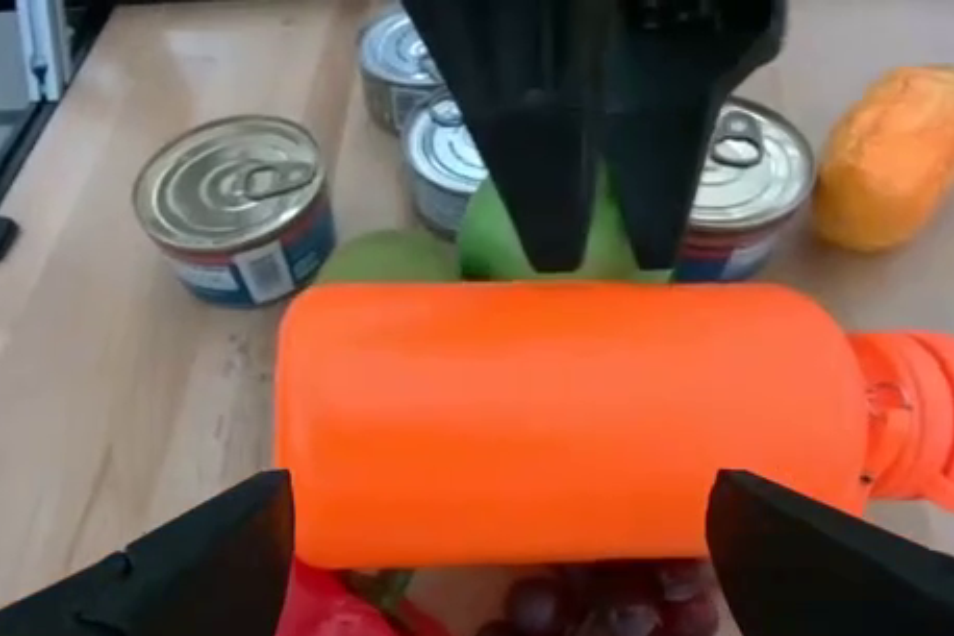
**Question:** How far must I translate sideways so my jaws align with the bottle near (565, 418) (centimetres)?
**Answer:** Right 1.9 centimeters.

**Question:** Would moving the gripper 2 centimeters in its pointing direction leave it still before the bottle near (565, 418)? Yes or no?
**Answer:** Yes.

